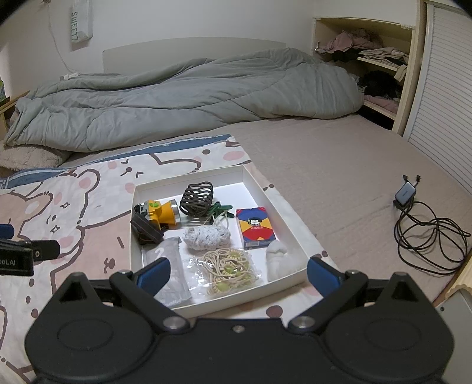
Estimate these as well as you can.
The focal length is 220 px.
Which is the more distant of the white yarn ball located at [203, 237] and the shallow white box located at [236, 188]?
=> the shallow white box
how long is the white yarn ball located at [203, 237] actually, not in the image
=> 0.082 m
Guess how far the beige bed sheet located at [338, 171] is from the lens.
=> 0.635 m
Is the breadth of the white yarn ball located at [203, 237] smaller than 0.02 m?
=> no
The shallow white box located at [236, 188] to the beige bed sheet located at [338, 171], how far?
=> 0.336 m
